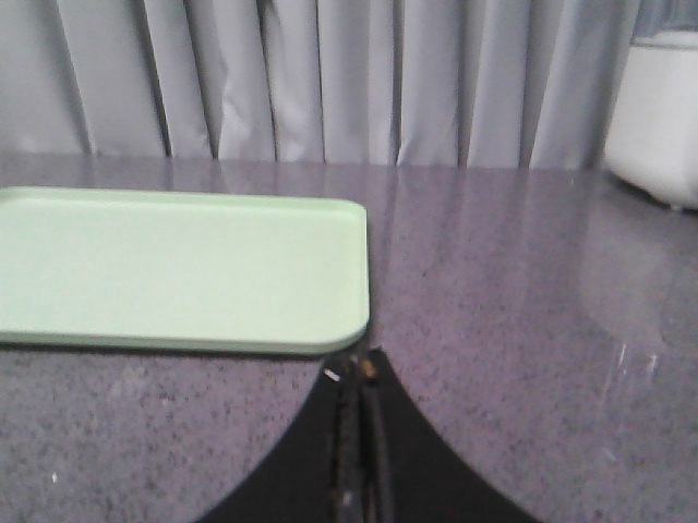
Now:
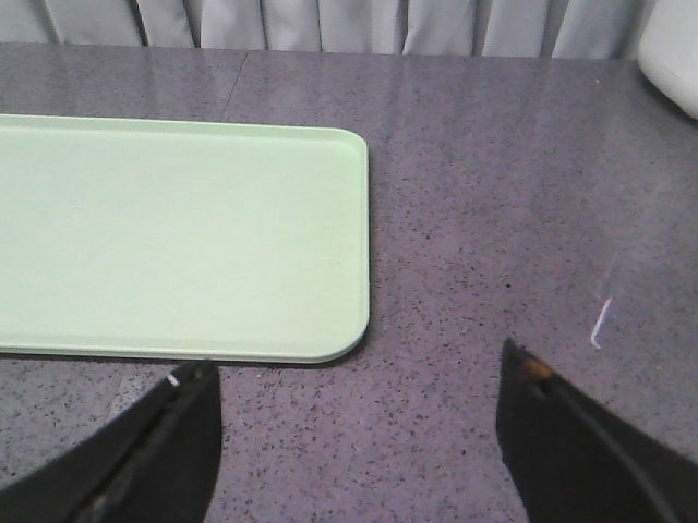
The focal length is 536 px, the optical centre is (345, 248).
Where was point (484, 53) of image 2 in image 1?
[469, 165]
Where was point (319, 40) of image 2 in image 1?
[322, 153]
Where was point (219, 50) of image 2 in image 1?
[234, 161]
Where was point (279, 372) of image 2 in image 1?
[281, 363]
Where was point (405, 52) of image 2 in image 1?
[398, 163]
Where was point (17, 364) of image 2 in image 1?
[24, 354]
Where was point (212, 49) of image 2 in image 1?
[228, 160]
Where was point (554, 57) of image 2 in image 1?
[531, 167]
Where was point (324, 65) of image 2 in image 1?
[327, 172]
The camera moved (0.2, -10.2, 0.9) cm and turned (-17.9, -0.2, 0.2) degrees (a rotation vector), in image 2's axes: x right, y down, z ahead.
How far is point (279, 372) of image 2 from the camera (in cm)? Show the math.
Match in image 1: (281, 363)
Lens distortion: small
Corrected for the turn = (281, 363) rotated by (17.9, 0.2, -0.2) degrees = (284, 194)
Disparity in y = 194 - 372 = -178 px
Pixels from centre = 194 - 248 = -54 px
Depth = (focal length × move down - pixels from centre × move ahead) / disparity = (536 × (-10.2) - (-54) × 0.9) / (-178) = (-5467.2 - (-48.6)) / (-178) = -5418.6 / (-178) = 30.4 cm
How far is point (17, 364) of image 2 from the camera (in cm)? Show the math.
Match in image 1: (24, 354)
Lens distortion: small
Corrected for the turn = (24, 354) rotated by (17.9, 0.2, -0.2) degrees = (31, 186)
Disparity in y = 186 - 364 = -178 px
Pixels from centre = 186 - 248 = -62 px
Depth = (focal length × move down - pixels from centre × move ahead) / disparity = (536 × (-10.2) - (-62) × 0.9) / (-178) = (-5467.2 - (-55.8)) / (-178) = -5411.4 / (-178) = 30.4 cm
